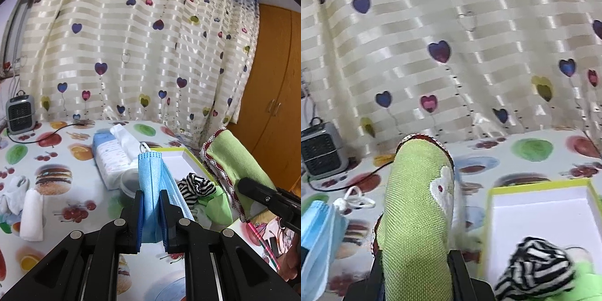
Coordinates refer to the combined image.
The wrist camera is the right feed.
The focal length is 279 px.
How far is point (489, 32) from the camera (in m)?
0.59
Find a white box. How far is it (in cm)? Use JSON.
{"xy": [544, 211], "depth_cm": 36.2}
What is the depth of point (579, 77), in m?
0.56
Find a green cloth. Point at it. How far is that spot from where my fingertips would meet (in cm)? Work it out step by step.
Where the fingertips would meet: pixel (417, 265), depth ~ 12.9 cm
Green cloth: pixel (418, 221), depth ~ 11.0 cm
Forward = object depth - fingertip depth = 11.0 - 12.9 = -1.9 cm
Right of the fingertips ~ 0.0 cm
Down from the fingertips ~ -2.4 cm
Total distance = sqrt(forward**2 + right**2 + down**2) = sqrt((-1.9)**2 + 0.0**2 + (-2.4)**2) = 3.1 cm
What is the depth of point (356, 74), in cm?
71.3
